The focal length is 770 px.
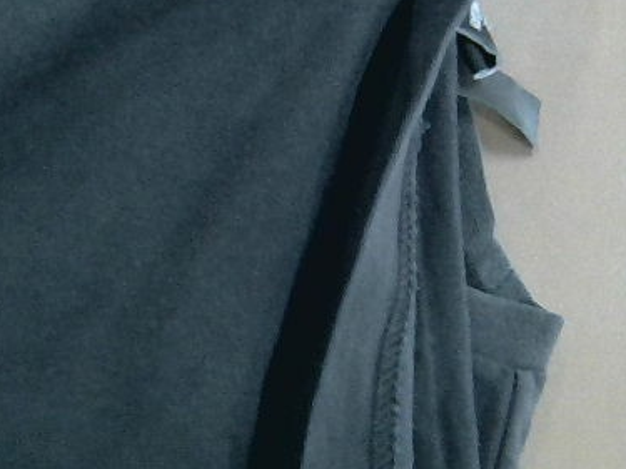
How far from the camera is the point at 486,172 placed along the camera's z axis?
8.41 inches

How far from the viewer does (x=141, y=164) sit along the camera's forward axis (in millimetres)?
157

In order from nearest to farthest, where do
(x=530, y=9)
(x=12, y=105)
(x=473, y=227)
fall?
(x=12, y=105), (x=473, y=227), (x=530, y=9)

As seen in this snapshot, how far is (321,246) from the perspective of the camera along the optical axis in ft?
0.55

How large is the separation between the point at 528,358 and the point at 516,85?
0.249ft

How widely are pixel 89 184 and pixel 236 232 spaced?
0.03 meters

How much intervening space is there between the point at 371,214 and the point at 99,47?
66 mm

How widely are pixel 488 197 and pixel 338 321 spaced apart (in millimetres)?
66

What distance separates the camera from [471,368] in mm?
181

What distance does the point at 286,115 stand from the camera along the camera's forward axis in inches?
6.71

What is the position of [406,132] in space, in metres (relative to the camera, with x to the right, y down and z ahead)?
(0.020, -0.022, 0.168)

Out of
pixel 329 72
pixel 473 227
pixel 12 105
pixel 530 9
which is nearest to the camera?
pixel 12 105

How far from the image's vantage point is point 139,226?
0.15 metres

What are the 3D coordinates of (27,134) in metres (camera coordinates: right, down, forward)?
(-0.055, -0.019, 0.146)

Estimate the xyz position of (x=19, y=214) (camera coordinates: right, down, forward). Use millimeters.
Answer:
(-56, -4, 144)

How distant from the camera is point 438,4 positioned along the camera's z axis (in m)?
0.17

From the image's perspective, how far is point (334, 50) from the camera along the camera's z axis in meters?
0.17

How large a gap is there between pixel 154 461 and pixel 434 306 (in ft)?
0.24

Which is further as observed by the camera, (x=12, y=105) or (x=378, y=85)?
(x=378, y=85)

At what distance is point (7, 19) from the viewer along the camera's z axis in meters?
0.14

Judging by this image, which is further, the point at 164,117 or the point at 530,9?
the point at 530,9

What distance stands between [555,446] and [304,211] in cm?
10.3

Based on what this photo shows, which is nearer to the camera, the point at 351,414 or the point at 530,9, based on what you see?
the point at 351,414
